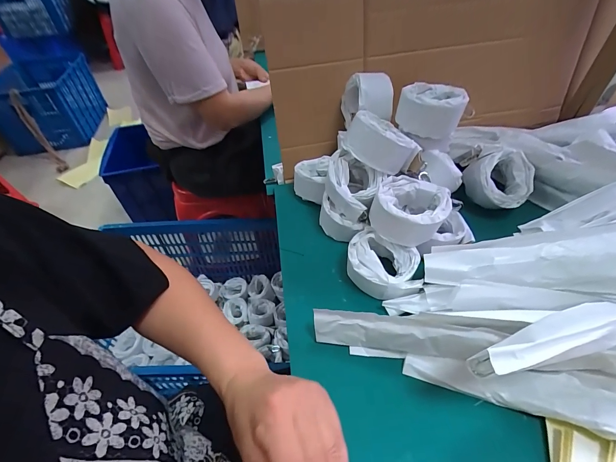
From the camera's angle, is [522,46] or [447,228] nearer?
[447,228]

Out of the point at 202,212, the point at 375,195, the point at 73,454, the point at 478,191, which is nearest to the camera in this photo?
the point at 73,454

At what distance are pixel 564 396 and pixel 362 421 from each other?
8.19 inches

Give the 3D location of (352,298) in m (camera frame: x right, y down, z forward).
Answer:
(0.062, 0.095, 0.439)

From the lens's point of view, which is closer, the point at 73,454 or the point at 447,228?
the point at 73,454

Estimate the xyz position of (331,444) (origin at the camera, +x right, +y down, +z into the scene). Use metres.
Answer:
(0.017, 0.151, 0.220)

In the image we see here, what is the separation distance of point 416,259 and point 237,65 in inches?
39.40

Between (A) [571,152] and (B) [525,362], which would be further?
(A) [571,152]

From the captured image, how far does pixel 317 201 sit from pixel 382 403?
326 mm

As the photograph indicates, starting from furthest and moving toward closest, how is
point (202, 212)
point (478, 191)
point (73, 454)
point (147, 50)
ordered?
1. point (202, 212)
2. point (147, 50)
3. point (478, 191)
4. point (73, 454)

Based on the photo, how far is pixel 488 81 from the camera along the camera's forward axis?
2.013 feet

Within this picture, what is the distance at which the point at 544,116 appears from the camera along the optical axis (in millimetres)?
638

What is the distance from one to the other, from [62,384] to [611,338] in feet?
1.391

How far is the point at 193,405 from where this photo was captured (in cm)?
41.5

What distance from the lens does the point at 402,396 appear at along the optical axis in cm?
35.0

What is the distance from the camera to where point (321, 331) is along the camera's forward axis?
382 millimetres

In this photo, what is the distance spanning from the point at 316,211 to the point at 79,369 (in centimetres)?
41.0

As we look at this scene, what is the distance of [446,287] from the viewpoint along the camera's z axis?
380mm

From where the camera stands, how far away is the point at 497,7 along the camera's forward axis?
1.918ft

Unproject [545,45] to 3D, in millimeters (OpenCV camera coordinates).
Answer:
(427, -334, 560)

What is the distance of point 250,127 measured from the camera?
0.853m

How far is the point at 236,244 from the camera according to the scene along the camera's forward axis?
3.669 ft

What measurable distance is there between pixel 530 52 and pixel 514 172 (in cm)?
24.7
